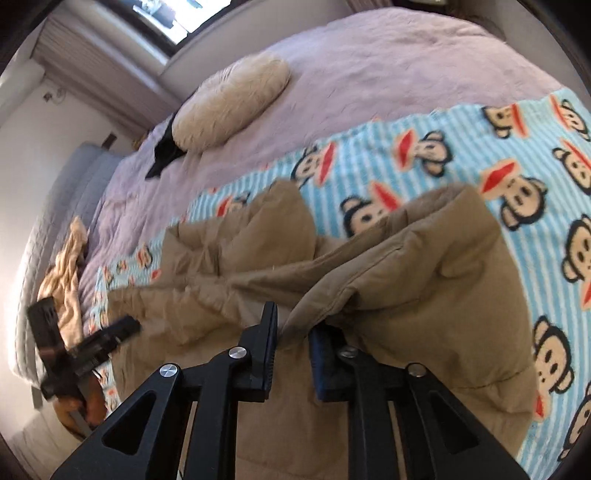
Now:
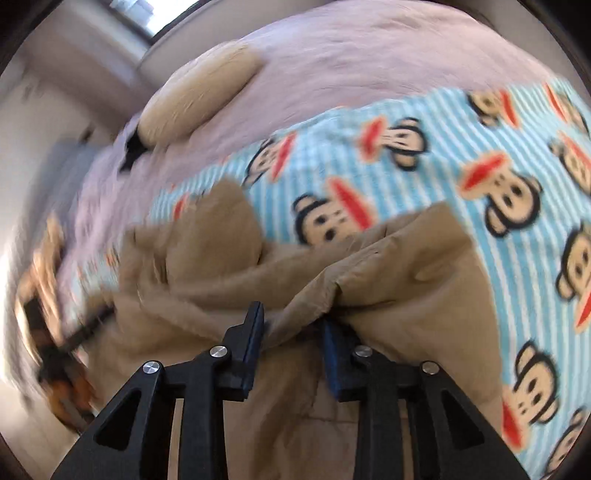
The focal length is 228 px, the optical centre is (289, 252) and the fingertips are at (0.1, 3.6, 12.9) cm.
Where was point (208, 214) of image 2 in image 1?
[271, 208]
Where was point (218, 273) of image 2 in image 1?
[275, 263]
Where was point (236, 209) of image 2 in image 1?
[296, 206]
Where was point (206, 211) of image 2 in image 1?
[270, 206]
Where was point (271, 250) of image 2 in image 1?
[324, 244]
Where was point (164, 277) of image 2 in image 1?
[217, 267]
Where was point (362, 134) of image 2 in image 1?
[397, 145]
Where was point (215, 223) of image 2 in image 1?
[278, 216]
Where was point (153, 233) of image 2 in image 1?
[199, 229]
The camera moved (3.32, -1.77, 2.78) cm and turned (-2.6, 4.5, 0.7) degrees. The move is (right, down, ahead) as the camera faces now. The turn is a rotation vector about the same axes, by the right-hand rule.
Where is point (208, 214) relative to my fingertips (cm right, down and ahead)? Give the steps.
In image 1: (271, 208)
Lens distortion: too large to triangulate
Depth ≈ 16.6 cm
Right of the camera ≈ -6.3 cm
Down from the camera ≈ -2.9 cm
From the fingertips = (right, down, depth) - fingertips = (-6.3, -2.9, 16.6) - (0.1, 3.6, 12.9) = (-6.4, -6.5, 3.7) cm
Between the fingers? no
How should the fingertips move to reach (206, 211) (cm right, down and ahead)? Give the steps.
In image 1: (270, 206)
Lens distortion: too large to triangulate
Depth ≈ 16.7 cm
Right of the camera ≈ -6.4 cm
Down from the camera ≈ -3.2 cm
From the fingertips = (right, down, depth) - fingertips = (-6.4, -3.2, 16.7) - (0.1, 3.6, 12.9) = (-6.5, -6.8, 3.8) cm
Between the fingers? no
